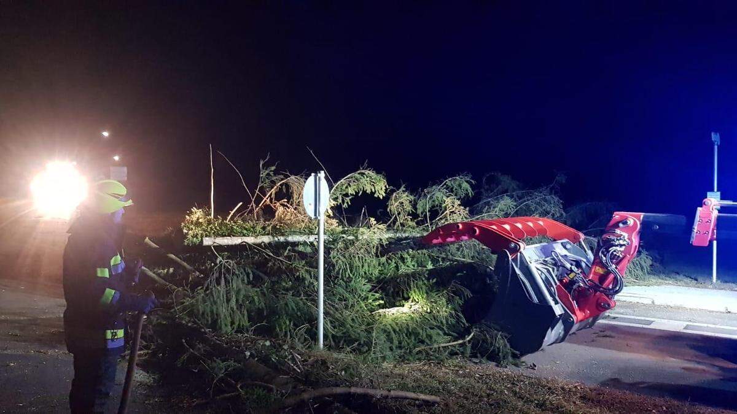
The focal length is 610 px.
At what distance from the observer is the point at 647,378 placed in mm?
6656

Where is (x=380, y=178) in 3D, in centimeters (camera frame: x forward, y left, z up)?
(967, -19, 46)

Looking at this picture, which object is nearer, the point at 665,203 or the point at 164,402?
the point at 164,402

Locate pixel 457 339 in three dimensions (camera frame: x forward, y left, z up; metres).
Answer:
(7.35, -1.07, -1.60)

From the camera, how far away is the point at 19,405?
5.14 metres

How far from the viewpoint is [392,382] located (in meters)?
5.27

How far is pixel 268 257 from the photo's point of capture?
8406mm

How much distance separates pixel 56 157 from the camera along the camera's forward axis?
2350 cm

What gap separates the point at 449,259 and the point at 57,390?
5.27m

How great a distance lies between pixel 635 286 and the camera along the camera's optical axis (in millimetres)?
12891

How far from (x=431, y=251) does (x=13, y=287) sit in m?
7.68

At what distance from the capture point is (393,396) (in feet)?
15.8

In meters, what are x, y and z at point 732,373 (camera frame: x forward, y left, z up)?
(6.83, -4.08, -1.87)

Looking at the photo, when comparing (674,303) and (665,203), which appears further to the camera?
(665,203)

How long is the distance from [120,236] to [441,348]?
404cm

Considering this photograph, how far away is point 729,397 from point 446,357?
9.17ft

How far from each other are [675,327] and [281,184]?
644 cm

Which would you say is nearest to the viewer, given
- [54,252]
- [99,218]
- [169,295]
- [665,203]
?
[99,218]

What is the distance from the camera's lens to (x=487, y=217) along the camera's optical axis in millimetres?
11492

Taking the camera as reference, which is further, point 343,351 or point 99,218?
point 343,351

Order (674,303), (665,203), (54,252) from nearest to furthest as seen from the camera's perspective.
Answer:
(674,303), (54,252), (665,203)

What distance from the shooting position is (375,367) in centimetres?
585

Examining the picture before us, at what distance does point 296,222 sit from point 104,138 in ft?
72.2
